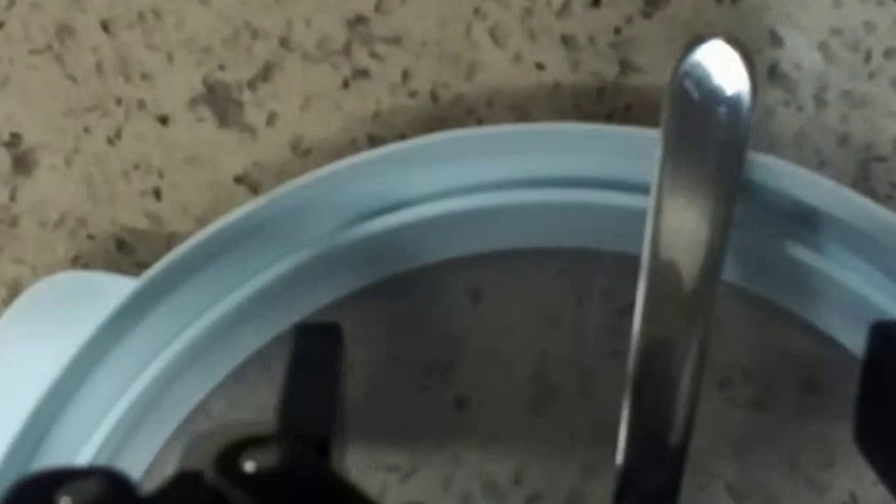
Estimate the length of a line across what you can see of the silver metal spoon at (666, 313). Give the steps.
True size: about 1.1 cm
Edge pixels: (634, 309), (710, 320)
Size in pixels = sqrt((710 - 634)^2 + (320 - 309)^2) = 77 px
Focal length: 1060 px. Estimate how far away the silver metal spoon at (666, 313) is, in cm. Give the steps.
Distance = focal length * true size / size in pixels = 1060 * 1.1 / 77 = 15.1 cm
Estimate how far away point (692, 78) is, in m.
0.156
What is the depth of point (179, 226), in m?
0.172
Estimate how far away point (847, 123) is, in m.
0.177
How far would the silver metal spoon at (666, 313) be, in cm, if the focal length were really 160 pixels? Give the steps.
Distance = focal length * true size / size in pixels = 160 * 1.1 / 77 = 2.3 cm
